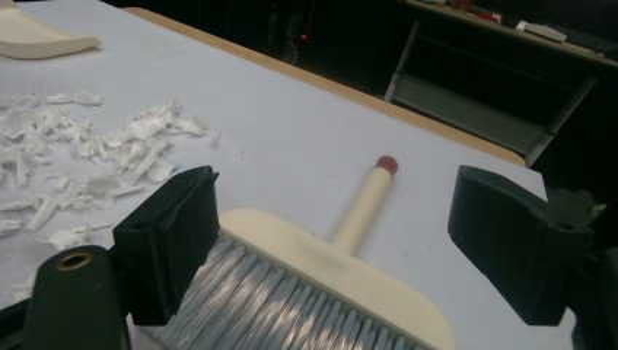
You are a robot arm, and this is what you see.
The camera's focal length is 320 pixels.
From the surface at (217, 107) to the brush at (328, 269) it is 25 cm.
Between the surface at (82, 45) and the surface at (328, 107), the distance is 32 cm.
The photo places the surface at (289, 305) at a depth of 19 cm.
From the camera's viewpoint, the closer of the surface at (331, 48) and the brush at (328, 269) is the brush at (328, 269).
The 3D distance between the surface at (366, 304) and the surface at (142, 153) comes to 22 cm.
The surface at (82, 45) sits deeper in the scene than the surface at (142, 153), by 12 cm.
Between the surface at (217, 107) and the surface at (366, 304), the greater distance from the camera belongs to the surface at (217, 107).
